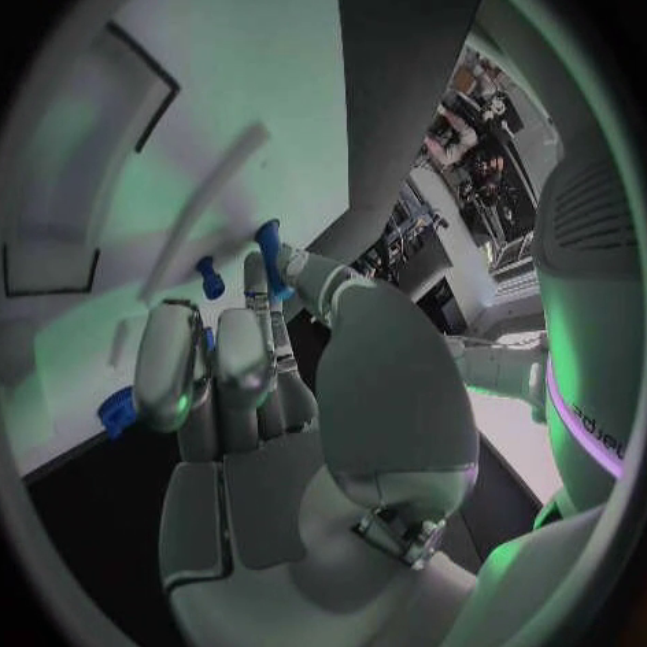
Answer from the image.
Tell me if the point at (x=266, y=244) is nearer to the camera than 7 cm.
no

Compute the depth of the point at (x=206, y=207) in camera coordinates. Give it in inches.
Looks like 3.0 in.

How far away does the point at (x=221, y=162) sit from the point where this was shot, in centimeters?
6.4 cm from the camera.

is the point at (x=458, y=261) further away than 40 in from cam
yes

